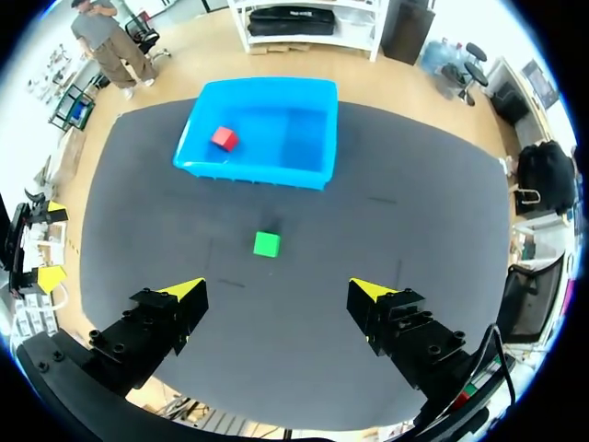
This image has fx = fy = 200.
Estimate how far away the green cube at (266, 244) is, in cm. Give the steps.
Actual span ≈ 3.2 cm
Edges: (255, 242), (279, 247)
Span in pixels = √((279 - 255)² + (247 - 242)²) = 25 px
Depth = focal length × actual span / span in pixels = 200 × 3.2 / 25 = 25.6 cm
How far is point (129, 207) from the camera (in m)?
0.325
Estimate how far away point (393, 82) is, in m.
1.071
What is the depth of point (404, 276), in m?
0.253
